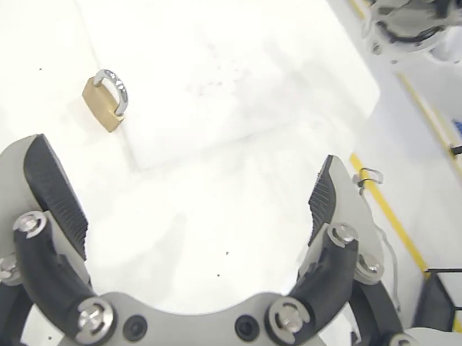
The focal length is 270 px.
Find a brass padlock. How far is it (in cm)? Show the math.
Location: (107, 110)
Edges: (90, 78), (123, 116)
Size in pixels = √((123 − 90)² + (116 − 78)²) = 50 px
Actual size ≈ 4.3 cm
Distance from the camera = focal length × actual size ÷ size in pixels = 270 × 4.3 ÷ 50 = 23.2 cm
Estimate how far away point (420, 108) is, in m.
2.619
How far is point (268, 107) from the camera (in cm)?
38.4
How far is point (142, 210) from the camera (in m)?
0.248
